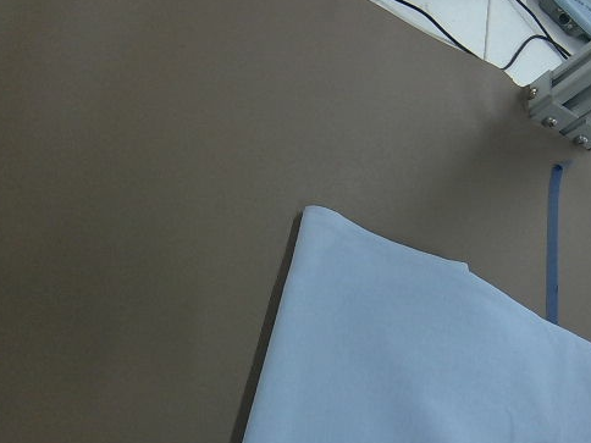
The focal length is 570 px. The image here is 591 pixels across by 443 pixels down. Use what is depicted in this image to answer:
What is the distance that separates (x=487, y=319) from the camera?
0.342 m

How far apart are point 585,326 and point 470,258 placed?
0.100 m

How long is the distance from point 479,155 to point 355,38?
0.386 feet

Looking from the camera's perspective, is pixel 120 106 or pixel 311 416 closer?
pixel 311 416

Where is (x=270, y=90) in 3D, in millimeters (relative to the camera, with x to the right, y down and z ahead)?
(-15, -77, 342)

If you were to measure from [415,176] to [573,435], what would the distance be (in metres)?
0.186

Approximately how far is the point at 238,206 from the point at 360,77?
137 millimetres

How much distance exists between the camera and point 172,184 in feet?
0.955

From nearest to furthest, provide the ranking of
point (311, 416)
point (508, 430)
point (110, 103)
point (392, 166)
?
point (311, 416) < point (110, 103) < point (508, 430) < point (392, 166)

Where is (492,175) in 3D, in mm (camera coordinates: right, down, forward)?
(138, -33, 396)

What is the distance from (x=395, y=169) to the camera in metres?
0.359

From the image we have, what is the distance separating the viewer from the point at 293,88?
0.350 m

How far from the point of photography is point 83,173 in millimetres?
274

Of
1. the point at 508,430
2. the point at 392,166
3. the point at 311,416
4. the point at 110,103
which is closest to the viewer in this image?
the point at 311,416

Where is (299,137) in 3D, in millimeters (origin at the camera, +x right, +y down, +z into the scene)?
(3, -49, 337)

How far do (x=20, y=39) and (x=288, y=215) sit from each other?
0.159 m

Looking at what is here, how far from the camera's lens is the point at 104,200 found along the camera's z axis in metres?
0.273

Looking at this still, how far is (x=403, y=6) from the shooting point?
1.957 feet

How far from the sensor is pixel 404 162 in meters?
0.365

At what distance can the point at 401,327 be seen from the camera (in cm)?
31.4

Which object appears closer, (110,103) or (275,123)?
(110,103)

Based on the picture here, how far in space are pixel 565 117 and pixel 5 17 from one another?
0.369 meters

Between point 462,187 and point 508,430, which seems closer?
point 508,430
